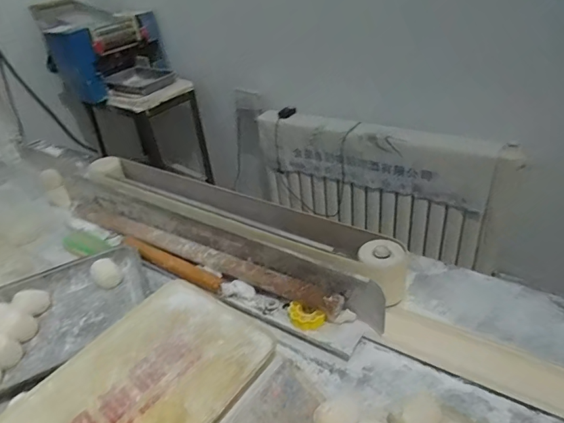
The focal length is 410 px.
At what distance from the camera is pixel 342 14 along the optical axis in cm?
114.9

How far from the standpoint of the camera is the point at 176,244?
0.884 metres

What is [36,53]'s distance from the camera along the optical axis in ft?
6.427

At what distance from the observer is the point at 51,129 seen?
2.131m

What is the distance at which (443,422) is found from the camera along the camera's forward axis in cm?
53.8

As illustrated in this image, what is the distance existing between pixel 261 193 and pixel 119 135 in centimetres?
79.8

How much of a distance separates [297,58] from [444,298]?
3.341 ft

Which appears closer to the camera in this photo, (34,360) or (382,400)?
(382,400)

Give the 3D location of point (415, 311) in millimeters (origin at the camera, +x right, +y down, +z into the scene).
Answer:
(229, 172, 710)

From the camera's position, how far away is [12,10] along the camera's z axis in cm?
183.3

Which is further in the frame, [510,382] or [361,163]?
[361,163]

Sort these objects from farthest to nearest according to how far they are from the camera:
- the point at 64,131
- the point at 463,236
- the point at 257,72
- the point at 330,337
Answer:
the point at 64,131, the point at 257,72, the point at 463,236, the point at 330,337

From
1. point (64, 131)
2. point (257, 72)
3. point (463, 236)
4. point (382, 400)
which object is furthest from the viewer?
point (64, 131)

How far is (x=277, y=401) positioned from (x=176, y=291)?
0.242 meters

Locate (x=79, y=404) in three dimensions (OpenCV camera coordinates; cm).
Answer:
(-26.1, 24.8, 53.3)

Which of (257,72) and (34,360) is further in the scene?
(257,72)

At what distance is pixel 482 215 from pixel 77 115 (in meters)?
1.916

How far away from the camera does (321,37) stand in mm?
1298

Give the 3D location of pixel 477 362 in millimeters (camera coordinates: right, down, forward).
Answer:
(289, 223, 612)

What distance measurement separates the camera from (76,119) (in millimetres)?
2126

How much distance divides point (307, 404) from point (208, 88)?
62.76 inches

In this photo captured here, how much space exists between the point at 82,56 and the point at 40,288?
1283 millimetres

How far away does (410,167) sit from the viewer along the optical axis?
1.374 meters
